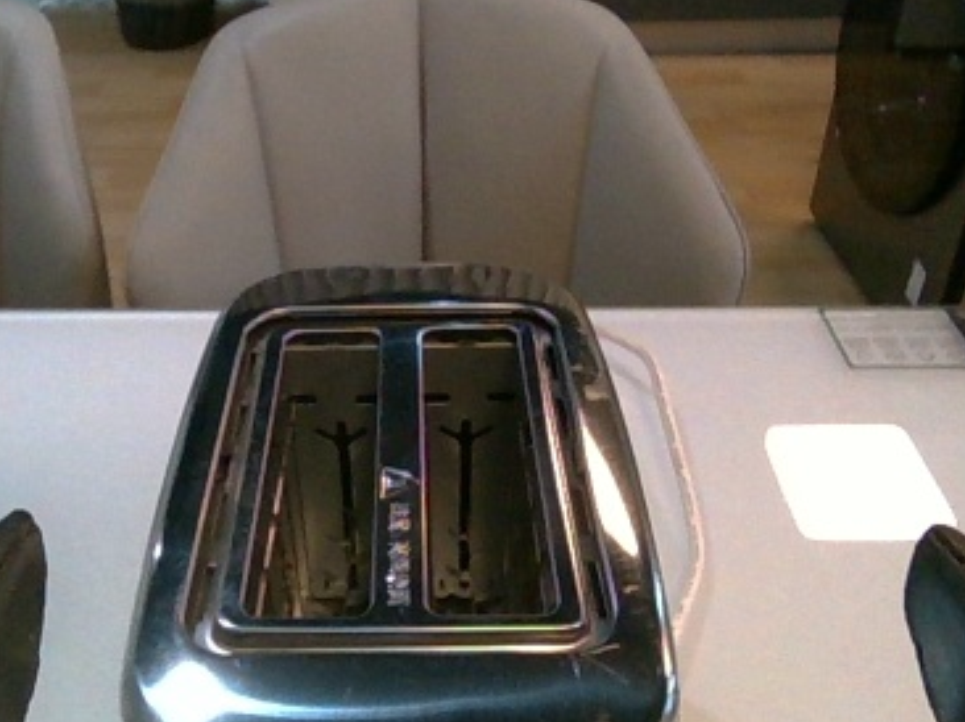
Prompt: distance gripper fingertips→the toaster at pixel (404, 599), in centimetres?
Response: 20.4

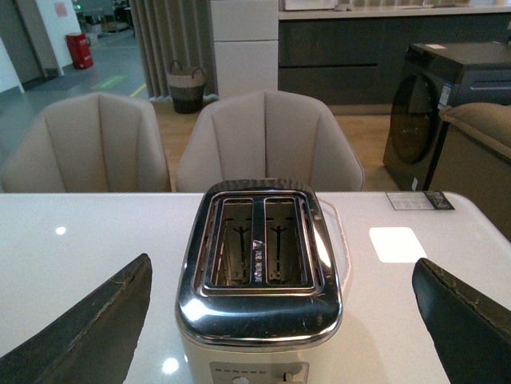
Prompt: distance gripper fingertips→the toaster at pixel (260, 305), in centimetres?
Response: 18.7

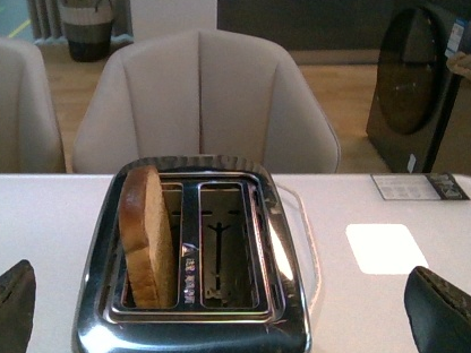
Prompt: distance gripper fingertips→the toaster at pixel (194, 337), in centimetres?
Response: 18.4

